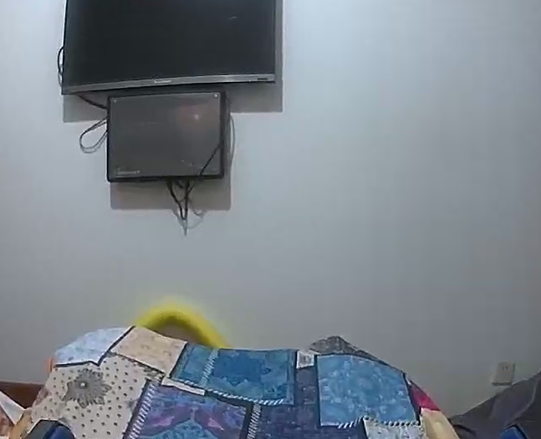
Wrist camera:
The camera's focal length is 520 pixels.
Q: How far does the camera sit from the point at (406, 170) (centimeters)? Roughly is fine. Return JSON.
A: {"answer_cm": 168}
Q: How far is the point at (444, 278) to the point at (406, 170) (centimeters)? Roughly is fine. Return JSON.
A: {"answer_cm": 40}
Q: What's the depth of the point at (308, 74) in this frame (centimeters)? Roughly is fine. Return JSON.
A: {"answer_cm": 166}
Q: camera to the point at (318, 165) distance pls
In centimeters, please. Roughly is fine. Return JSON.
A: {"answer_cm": 168}
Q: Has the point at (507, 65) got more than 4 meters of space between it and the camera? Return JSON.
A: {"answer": false}
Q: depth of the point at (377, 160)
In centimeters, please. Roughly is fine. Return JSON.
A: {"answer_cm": 168}
